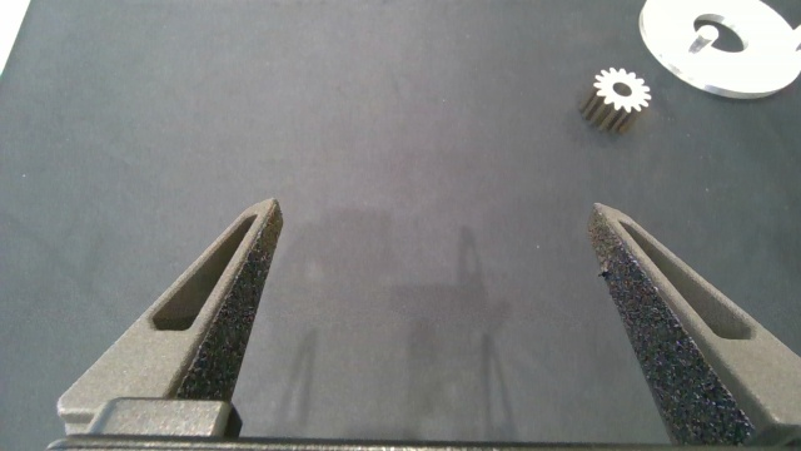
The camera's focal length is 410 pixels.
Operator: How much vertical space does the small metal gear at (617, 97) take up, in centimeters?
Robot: 2.5
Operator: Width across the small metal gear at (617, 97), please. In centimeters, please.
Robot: 3.8
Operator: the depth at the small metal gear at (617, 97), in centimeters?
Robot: 29.1
